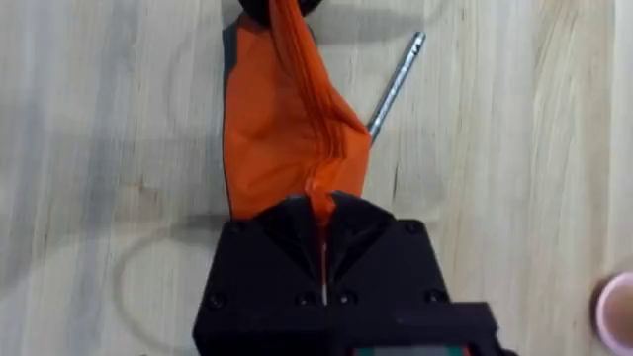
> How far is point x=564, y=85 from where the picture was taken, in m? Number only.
0.36
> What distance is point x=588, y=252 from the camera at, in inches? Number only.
14
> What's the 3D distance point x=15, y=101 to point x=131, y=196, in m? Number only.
0.11
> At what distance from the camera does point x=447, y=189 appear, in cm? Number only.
33
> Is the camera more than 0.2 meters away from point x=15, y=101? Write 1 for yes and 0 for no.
1
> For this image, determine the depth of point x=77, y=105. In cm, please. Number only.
28
